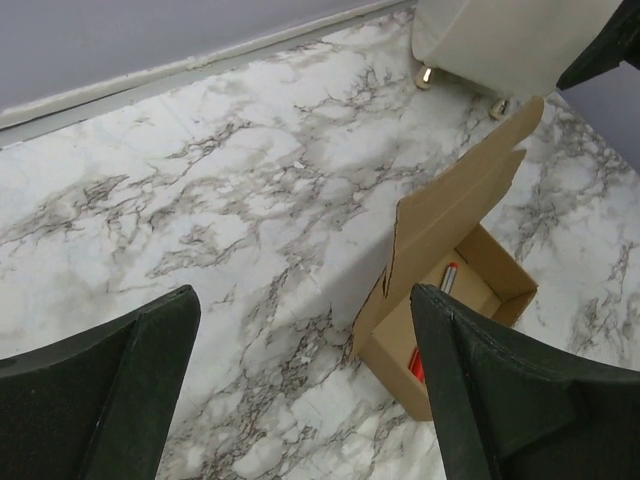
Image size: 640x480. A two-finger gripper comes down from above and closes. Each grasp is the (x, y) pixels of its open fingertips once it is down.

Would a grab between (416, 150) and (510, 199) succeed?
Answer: Yes

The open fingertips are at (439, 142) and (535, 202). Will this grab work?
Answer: Yes

